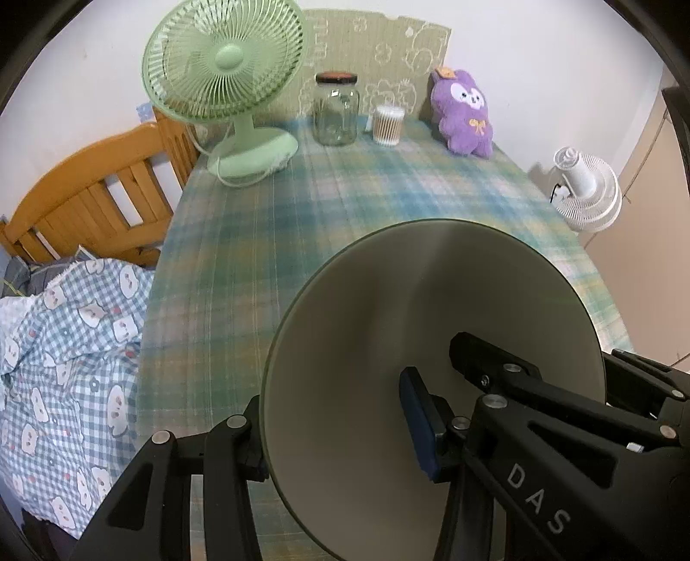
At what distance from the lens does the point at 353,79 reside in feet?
1.079

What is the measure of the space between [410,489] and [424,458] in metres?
0.037

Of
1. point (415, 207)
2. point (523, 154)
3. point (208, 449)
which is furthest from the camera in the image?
point (523, 154)

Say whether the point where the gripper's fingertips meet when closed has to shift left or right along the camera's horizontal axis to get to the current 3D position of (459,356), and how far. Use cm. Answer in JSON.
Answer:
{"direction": "right", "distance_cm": 5.2}

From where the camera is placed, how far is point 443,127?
437mm

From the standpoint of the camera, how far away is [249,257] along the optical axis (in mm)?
289

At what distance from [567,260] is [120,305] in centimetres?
98.1

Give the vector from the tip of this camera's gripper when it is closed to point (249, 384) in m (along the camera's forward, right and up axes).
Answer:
(0.087, -0.087, -0.040)

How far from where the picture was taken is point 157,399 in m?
0.198

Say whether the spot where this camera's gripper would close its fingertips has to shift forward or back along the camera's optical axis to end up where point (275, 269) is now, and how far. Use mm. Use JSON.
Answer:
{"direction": "forward", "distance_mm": 150}

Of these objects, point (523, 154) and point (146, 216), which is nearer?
point (146, 216)

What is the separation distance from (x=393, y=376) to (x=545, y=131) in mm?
923

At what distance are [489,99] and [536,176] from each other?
401 millimetres

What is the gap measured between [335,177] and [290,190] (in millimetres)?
73

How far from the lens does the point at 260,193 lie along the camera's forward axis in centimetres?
35.0

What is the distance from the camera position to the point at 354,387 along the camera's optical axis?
0.105 meters

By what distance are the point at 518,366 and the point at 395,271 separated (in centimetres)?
6.0

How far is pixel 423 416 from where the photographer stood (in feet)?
0.267

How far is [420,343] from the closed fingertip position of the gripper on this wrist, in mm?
39

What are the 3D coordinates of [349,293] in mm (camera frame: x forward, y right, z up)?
(94, 1, 3)

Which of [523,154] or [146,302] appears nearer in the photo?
[146,302]

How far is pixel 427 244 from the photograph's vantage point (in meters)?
0.097

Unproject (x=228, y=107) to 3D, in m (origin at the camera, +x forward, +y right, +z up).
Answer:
(0.249, -0.155, 0.251)

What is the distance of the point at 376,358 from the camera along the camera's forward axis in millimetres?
113

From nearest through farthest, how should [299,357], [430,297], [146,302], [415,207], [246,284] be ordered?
[299,357] → [430,297] → [246,284] → [415,207] → [146,302]

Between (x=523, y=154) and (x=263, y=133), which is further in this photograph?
(x=523, y=154)

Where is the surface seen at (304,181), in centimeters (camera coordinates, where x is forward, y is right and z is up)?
(36.7, -6.6, 18.0)
